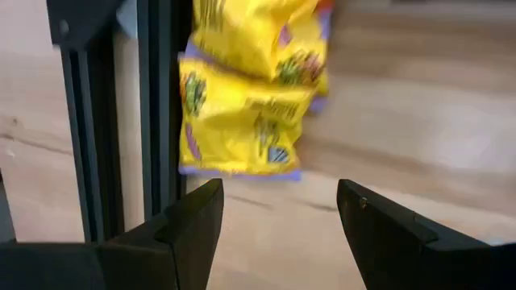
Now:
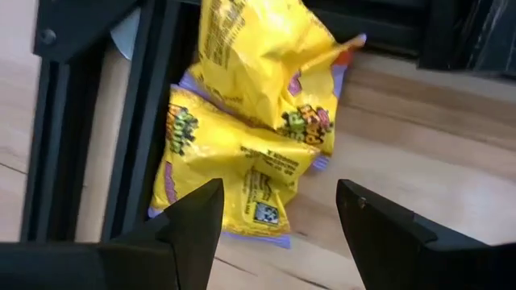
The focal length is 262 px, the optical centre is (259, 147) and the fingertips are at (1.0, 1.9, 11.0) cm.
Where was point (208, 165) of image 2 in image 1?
[220, 121]
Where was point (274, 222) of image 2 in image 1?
[285, 160]
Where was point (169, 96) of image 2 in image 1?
[178, 64]
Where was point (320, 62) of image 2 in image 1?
[305, 10]
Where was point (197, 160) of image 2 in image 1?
[211, 118]
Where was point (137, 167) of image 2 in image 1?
[162, 132]
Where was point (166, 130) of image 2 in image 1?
[180, 96]
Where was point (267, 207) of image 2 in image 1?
[277, 148]
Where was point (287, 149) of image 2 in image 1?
[285, 97]
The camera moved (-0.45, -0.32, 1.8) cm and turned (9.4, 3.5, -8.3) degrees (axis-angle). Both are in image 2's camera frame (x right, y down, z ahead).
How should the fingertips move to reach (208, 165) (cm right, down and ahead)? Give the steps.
Same point in image 1: (220, 121)
Lens distortion: small
Without the rotation = (220, 121) rotated by (-9.4, -3.5, 8.3) degrees = (205, 157)
Shift in y = 157 - 165 = -8 px, too small to triangulate
Depth ~ 11.5 cm
Right of the camera = (x - centre x) * depth / focal length = (208 - 259) * 11.5 / 262 = -2.2 cm
Down from the camera = (y - centre y) * depth / focal length = (165 - 147) * 11.5 / 262 = 0.8 cm
Offset = (right, down, depth) - fingertips = (-2.2, 0.8, 11.5) - (1.0, 1.9, 11.0) = (-3.2, -1.1, 0.5) cm
Between the fingers? maybe
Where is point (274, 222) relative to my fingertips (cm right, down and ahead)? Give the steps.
Same point in image 1: (285, 160)
Lens distortion: small
Without the rotation = (285, 160) rotated by (-9.4, -3.5, 8.3) degrees = (264, 206)
Shift in y = 206 - 222 = -16 px
Pixels from centre = 206 - 147 = 59 px
Depth = (focal length * move down - pixels from centre * move ahead) / shift = (262 * (-0.32) - 59 * 1.8) / (-16) = (-83.84 - 106.2) / (-16) = -190.04 / (-16) = 11.9 cm
Right of the camera = (x - centre x) * depth / focal length = (274 - 259) * 11.9 / 262 = 0.7 cm
Down from the camera = (y - centre y) * depth / focal length = (222 - 147) * 11.9 / 262 = 3.4 cm
Offset = (right, down, depth) - fingertips = (0.7, 3.4, 11.9) - (1.0, 1.9, 11.0) = (-0.3, 1.5, 0.9) cm
Between the fingers? maybe
